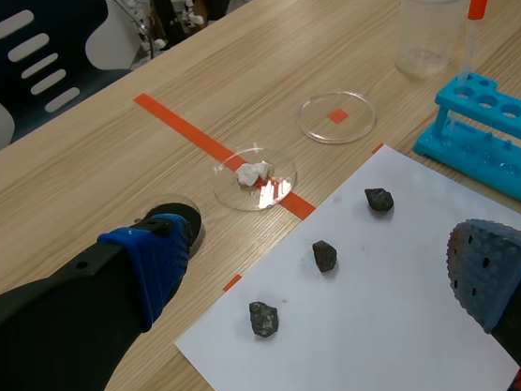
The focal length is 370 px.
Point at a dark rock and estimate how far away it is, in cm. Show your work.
Position in the image: (262, 316)
Endpoints: (263, 303), (263, 337)
Size in pixels = 337 − 303 = 34 px
Physical size ≈ 2.7 cm
Distance = focal length × physical size ÷ size in pixels = 370 × 2.7 ÷ 34 = 29.4 cm
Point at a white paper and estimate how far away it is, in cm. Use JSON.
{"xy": [378, 361], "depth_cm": 28.0}
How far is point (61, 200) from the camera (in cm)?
41.4
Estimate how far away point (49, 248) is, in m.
0.378
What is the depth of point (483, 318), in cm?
9.7
